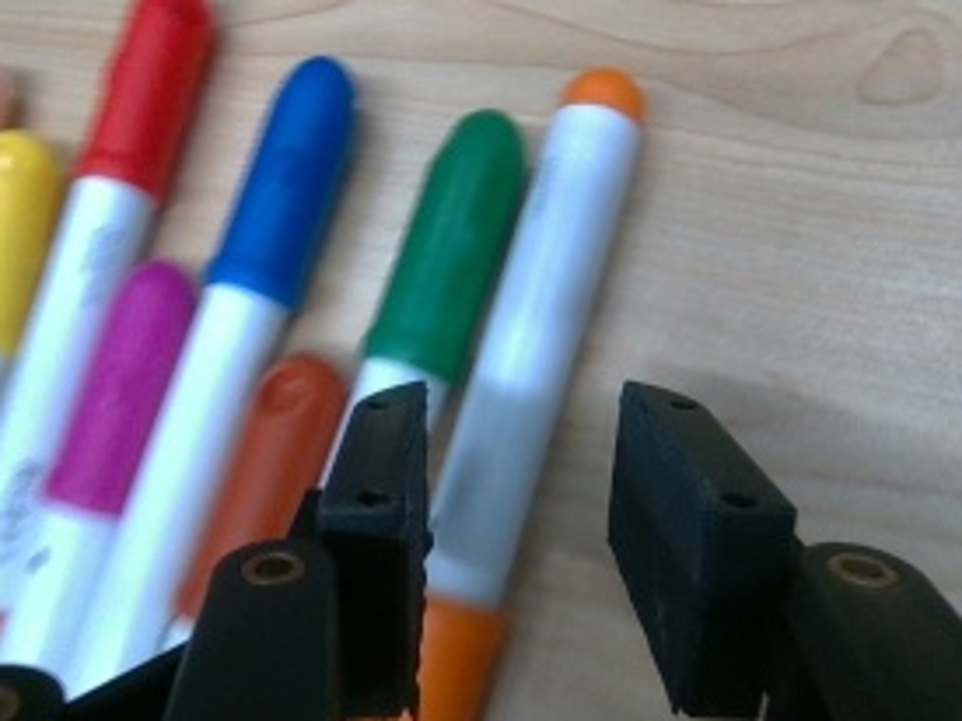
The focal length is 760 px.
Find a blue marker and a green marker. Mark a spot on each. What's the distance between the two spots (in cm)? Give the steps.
Blue marker: pixel (285, 204), depth ≈ 13.3 cm
Green marker: pixel (418, 337), depth ≈ 12.0 cm
Difference in the image plane ≈ 3.4 cm
Depth difference = 13.3 - 12.0 = 1.3 cm
Straight-line distance = √(difference in the image plane² + depth difference²) = √(3.4² + 1.3²) = 3.6 cm
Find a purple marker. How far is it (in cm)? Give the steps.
Pixel: (85, 495)
Edge pixels: (59, 454), (131, 481)
Apparent span = √((131 - 59)² + (481 - 454)²) = 77 px
True span ≈ 1.4 cm
Depth = focal length · true span / apparent span = 760 · 1.4 / 77 = 13.8 cm
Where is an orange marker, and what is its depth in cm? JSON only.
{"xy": [295, 411], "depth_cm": 12.3}
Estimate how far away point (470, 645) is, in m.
0.110
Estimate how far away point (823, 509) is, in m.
0.114
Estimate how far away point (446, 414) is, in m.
0.129
